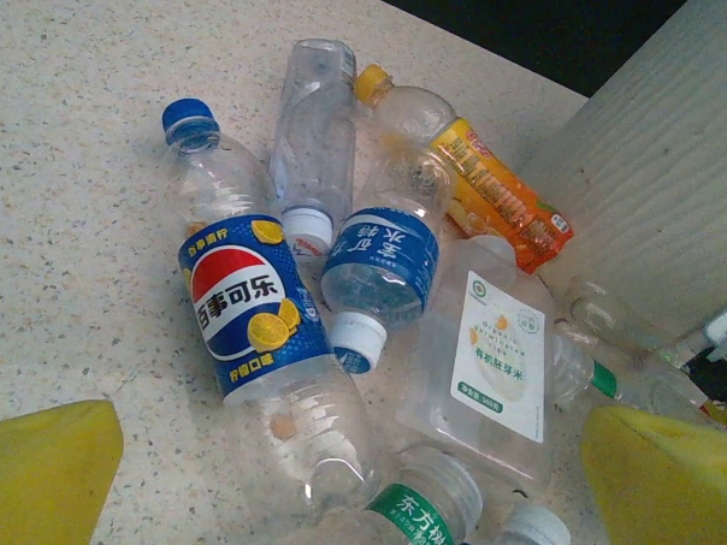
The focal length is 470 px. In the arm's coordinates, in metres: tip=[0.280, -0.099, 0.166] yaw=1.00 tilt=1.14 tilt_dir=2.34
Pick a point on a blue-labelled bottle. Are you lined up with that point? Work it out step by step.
Blue-labelled bottle: pixel (299, 436)
Going straight down, the gripper lands at: (192, 510)
Gap right in the image ≈ 0.029 m
Gap up in the image ≈ 0.025 m
Image right, in the arm's axes = (cos(yaw), sin(yaw)) = (cos(1.00), sin(1.00)) = (0.540, 0.841)
Image up, in the arm's axes = (-sin(yaw), cos(yaw)) = (-0.841, 0.540)
Move = gap right × image right + gap up × image up = 0.029 × (0.540, 0.841) + 0.025 × (-0.841, 0.540) = (-0.005, 0.038) m
Target = tip + move = (0.280, -0.099) + (-0.005, 0.038) = (0.275, -0.061) m
Length of the move = √((-0.005)² + 0.038²) = 0.038 m
Lined up (within 0.02 m)? 0.038 ≥ 0.02, so no
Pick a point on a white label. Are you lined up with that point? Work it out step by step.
White label: pixel (500, 353)
Going straight down, the gripper lands at: (192, 510)
Gap right in the image ≈ 0.147 m
Gap up in the image ≈ 0.085 m
Image right, in the arm's axes = (cos(yaw), sin(yaw)) = (cos(1.00), sin(1.00)) = (0.540, 0.841)
Image up, in the arm's axes = (-sin(yaw), cos(yaw)) = (-0.841, 0.540)
Move = gap right × image right + gap up × image up = 0.147 × (0.540, 0.841) + 0.085 × (-0.841, 0.540) = (0.008, 0.170) m
Target = tip + move = (0.280, -0.099) + (0.008, 0.170) = (0.288, 0.071) m
Length of the move = √(0.008² + 0.170²) = 0.170 m
Lined up (within 0.02 m)? 0.170 ≥ 0.02, so no
